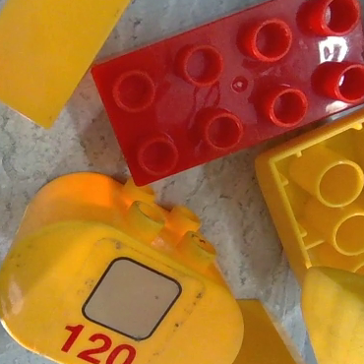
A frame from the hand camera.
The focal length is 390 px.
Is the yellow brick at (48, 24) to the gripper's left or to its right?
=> left
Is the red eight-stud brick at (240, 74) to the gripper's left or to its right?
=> right
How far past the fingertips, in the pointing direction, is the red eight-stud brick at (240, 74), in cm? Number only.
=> 1.6
